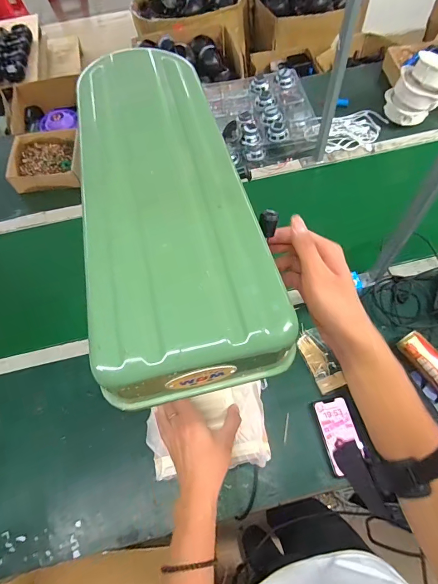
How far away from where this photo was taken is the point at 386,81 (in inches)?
50.11

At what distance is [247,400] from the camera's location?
555 mm

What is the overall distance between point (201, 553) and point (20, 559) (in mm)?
467

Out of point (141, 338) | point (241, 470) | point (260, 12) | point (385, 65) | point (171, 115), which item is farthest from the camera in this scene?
point (260, 12)

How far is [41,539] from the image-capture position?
0.66 m

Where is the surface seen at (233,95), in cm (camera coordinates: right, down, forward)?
(5.1, -68.2, 121.7)

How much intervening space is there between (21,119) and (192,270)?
1.96 meters

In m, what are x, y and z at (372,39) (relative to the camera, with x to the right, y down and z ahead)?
(0.905, -1.491, 2.064)

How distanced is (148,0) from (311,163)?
1475 millimetres

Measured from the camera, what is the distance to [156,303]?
23.3 cm

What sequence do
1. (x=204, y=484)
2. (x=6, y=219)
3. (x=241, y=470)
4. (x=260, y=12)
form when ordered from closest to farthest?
(x=204, y=484) < (x=241, y=470) < (x=6, y=219) < (x=260, y=12)

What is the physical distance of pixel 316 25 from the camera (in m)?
1.86

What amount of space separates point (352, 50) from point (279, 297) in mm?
2420

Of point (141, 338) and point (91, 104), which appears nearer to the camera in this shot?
point (141, 338)

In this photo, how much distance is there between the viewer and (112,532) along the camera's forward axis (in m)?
0.66

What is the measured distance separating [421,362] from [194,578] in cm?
59.9

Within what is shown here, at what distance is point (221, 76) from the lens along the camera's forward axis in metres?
1.60

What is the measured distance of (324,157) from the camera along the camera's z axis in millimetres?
1104

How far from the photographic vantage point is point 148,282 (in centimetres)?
24.0

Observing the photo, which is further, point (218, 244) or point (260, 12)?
point (260, 12)

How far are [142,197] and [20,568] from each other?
2.419 ft

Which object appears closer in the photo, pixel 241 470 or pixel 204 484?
pixel 204 484

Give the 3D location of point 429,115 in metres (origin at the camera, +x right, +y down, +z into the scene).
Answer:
(0.694, -0.580, 1.152)
